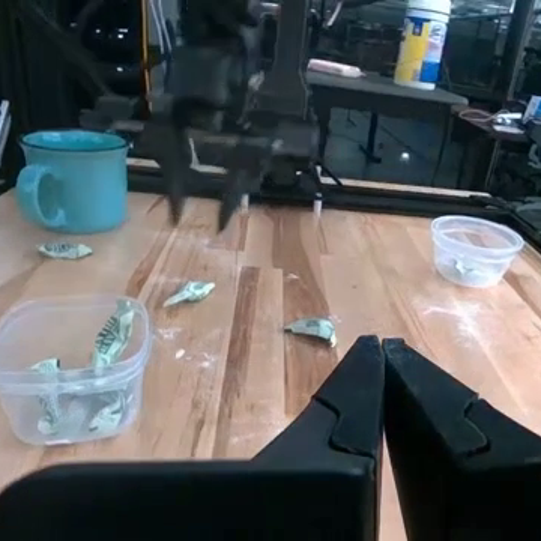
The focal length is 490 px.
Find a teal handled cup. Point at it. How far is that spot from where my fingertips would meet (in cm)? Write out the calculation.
Where the fingertips would meet: at (387, 355), depth: about 10.9 cm
Teal handled cup: at (72, 178), depth: about 51.5 cm
Ahead = object depth - fingertip depth = 51.5 - 10.9 = 40.6 cm
Right of the fingertips: about -29.6 cm
Down from the fingertips: about -11.9 cm
Straight-line distance = sqrt(ahead^2 + right^2 + down^2) = sqrt(40.6^2 + (-29.6)^2 + (-11.9)^2) = 51.6 cm
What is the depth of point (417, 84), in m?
1.25
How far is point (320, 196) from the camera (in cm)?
72.9
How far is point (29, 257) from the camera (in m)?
0.48
